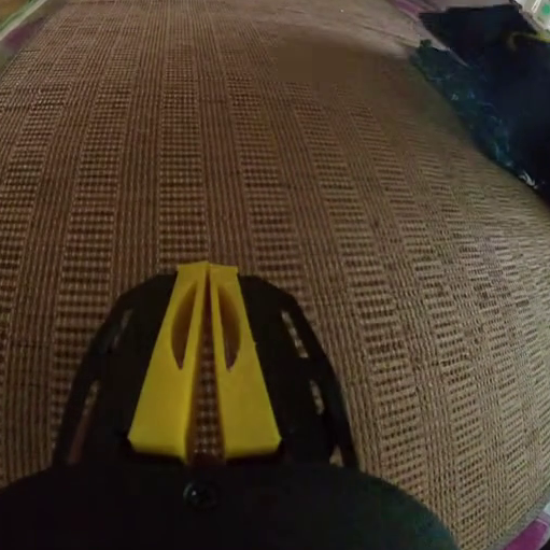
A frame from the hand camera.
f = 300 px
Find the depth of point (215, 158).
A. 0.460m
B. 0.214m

B.

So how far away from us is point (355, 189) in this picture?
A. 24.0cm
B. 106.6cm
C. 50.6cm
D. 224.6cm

A.

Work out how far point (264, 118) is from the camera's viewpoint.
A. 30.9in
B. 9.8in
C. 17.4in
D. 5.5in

B.

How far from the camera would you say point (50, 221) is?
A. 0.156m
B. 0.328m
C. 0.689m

A.

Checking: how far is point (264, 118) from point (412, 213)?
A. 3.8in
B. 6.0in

B.

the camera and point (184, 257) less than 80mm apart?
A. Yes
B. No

B.

